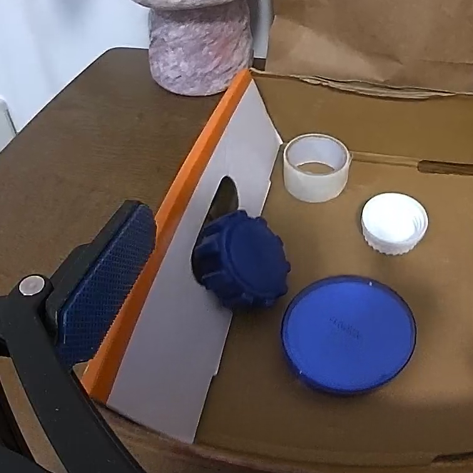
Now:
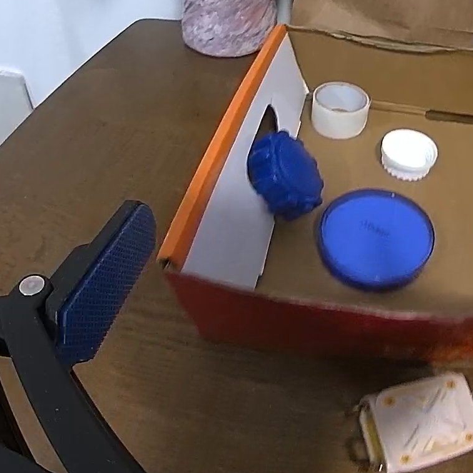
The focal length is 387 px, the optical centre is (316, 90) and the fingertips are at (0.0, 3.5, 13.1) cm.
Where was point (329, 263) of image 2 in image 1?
[292, 366]
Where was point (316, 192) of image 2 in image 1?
[278, 283]
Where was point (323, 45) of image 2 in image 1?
[296, 92]
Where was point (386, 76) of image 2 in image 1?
[372, 124]
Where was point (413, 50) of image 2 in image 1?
[401, 96]
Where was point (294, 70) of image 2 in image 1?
[264, 119]
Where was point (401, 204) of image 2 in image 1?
[379, 292]
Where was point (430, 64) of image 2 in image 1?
[422, 111]
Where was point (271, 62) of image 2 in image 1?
[232, 116]
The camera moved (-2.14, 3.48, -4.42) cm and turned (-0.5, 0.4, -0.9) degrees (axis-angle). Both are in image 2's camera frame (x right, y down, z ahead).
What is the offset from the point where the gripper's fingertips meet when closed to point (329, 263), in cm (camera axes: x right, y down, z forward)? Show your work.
Match in image 1: (292, 366)
Lens distortion: too large to triangulate
Depth by eye ≈ 19.3 cm
Right of the camera ≈ 0.7 cm
Down from the camera ≈ 9.3 cm
From the fingertips = (right, down, depth) − fingertips = (0.7, 9.3, 19.3) − (0.0, 3.5, 13.1) = (0.7, 5.8, 6.2) cm
Between the fingers? no
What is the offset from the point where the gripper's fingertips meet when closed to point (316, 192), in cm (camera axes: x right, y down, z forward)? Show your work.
Match in image 1: (278, 283)
Lens distortion: too large to triangulate
Depth by eye ≈ 22.4 cm
Right of the camera = (x − centre x) × depth ÷ focal length = (316 − 316) × 22.4 ÷ 387 = 0.0 cm
Down from the camera = (y − centre y) × depth ÷ focal length = (192 − 90) × 22.4 ÷ 387 = 5.9 cm
From the fingertips = (right, down, depth) − fingertips = (0.0, 5.9, 22.4) − (0.0, 3.5, 13.1) = (0.0, 2.4, 9.3) cm
Between the fingers? no
